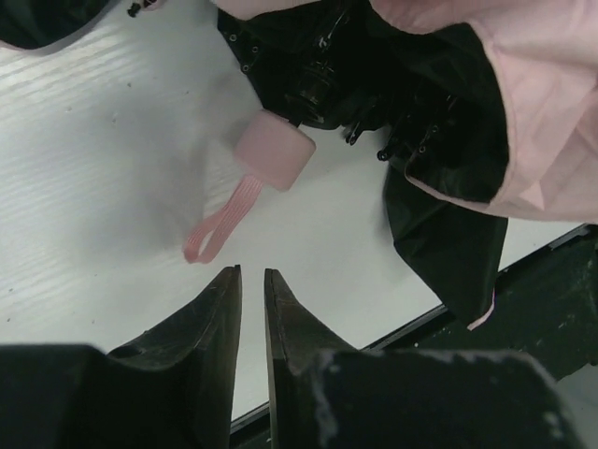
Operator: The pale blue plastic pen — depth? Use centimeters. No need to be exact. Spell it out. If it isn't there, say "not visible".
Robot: not visible
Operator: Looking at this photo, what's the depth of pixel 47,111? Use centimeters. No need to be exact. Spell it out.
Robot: Seventeen centimetres
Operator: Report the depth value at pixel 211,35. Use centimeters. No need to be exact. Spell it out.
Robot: Nineteen centimetres
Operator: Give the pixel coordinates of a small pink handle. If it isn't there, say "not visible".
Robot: 274,150
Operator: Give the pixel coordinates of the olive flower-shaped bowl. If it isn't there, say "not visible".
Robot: not visible
